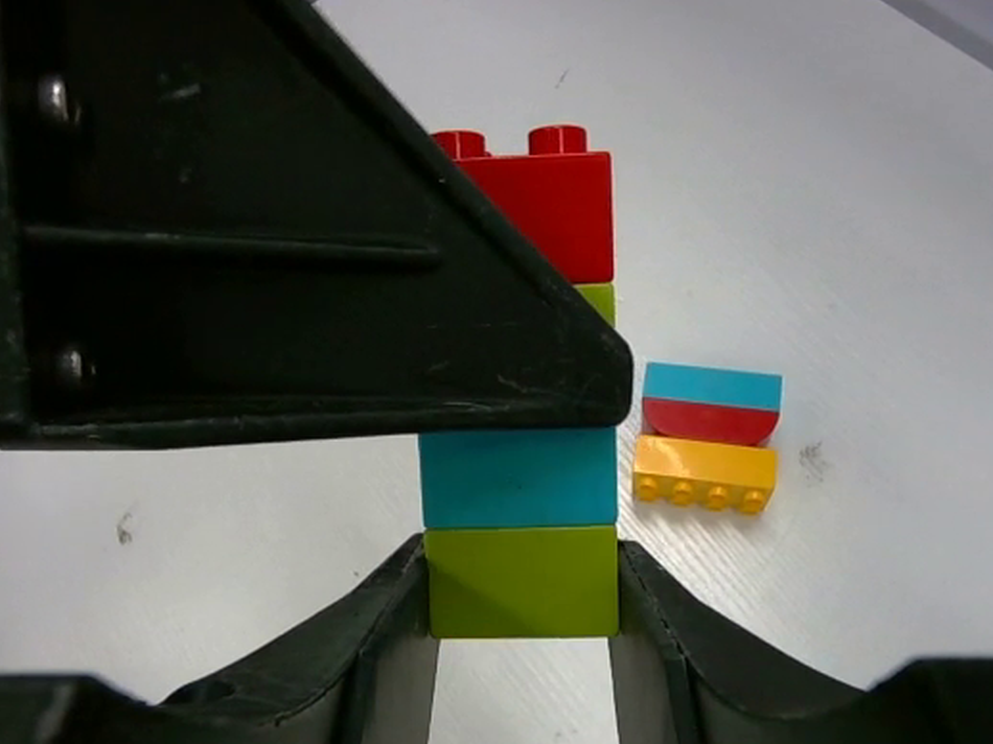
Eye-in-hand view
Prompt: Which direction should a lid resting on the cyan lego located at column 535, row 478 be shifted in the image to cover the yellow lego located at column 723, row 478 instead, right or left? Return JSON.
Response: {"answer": "right"}

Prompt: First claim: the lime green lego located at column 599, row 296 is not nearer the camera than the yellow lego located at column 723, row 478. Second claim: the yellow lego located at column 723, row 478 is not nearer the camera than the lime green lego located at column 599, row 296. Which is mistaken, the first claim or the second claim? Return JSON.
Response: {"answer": "the first claim"}

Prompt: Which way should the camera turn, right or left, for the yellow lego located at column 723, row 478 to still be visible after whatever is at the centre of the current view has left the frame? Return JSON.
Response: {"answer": "right"}

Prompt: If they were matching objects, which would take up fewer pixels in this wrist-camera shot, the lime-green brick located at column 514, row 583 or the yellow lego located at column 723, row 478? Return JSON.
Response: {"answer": "the yellow lego"}

